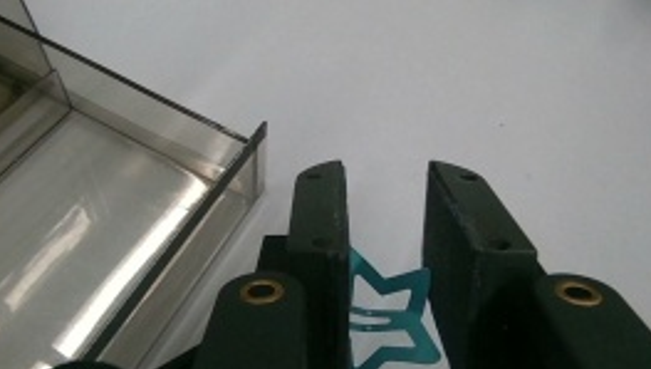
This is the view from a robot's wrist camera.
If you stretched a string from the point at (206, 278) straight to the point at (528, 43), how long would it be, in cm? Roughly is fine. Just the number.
15
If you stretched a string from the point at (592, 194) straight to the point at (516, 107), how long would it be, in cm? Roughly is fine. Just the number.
4
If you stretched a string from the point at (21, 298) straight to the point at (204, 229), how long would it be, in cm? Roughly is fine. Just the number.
5
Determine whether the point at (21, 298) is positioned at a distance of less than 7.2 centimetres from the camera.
No.
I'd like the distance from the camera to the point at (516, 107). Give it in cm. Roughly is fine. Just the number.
18
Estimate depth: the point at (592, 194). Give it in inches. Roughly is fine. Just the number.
6
